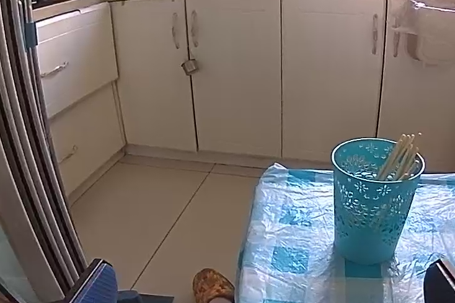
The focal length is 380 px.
Q: Should a person facing the camera turn right to look at the upright blue cup?
A: no
Q: With columns numbered from the right edge, is the column shift that would bring the upright blue cup to the centre positive or negative?
A: positive
